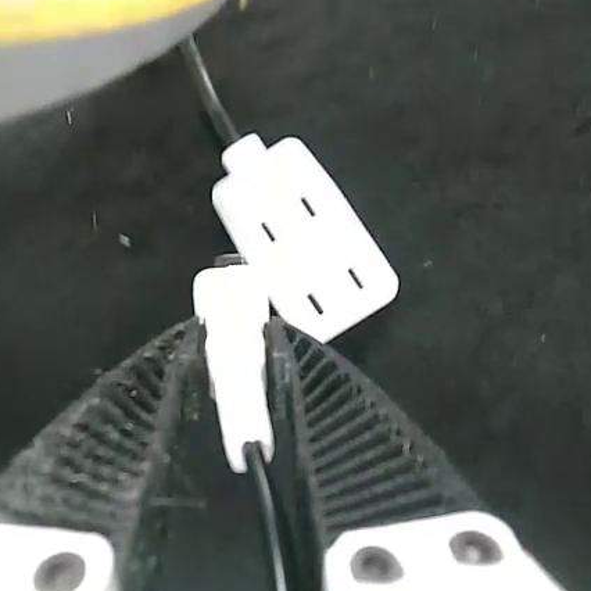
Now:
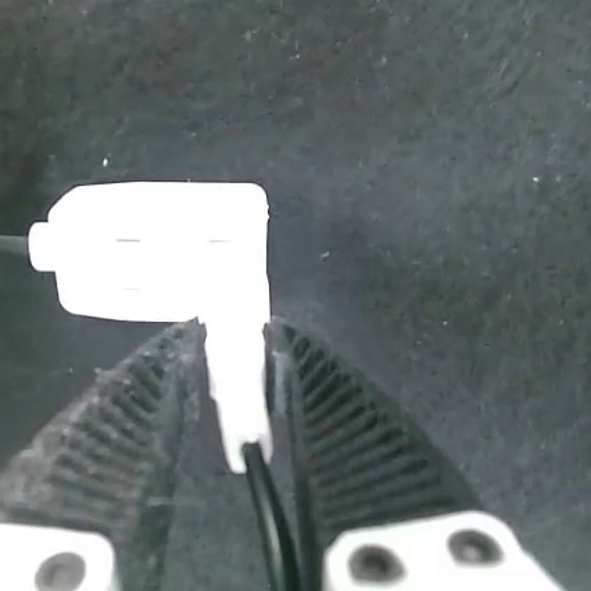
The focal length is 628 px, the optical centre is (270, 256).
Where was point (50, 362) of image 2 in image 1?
hidden
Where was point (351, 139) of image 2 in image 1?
[456, 157]
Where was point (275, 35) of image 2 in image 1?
[398, 71]
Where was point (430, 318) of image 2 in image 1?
[526, 331]
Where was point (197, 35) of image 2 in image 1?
[337, 66]
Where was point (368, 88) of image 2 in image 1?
[470, 117]
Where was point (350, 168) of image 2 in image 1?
[454, 182]
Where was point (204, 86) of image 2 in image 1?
[337, 105]
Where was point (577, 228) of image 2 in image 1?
out of view
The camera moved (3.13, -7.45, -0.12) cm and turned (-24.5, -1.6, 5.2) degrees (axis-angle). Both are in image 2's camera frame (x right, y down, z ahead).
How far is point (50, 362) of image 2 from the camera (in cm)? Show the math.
Same point in image 1: hidden, so can't triangulate
Depth: about 17.1 cm
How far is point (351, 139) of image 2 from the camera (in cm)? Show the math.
Same point in image 1: (456, 157)
Lens distortion: small
Without the rotation = (456, 157) rotated by (24.5, 1.6, -5.2) degrees = (488, -184)
Shift in y = -184 - 139 = -323 px
Pixels from centre = -184 - 256 = -440 px
Depth = (focal length * move down - pixels from centre * move ahead) / shift = (628 * (-7.45) - (-440) * (-0.12)) / (-323) = (-4678.6 - 52.8) / (-323) = -4731.4 / (-323) = 14.6 cm
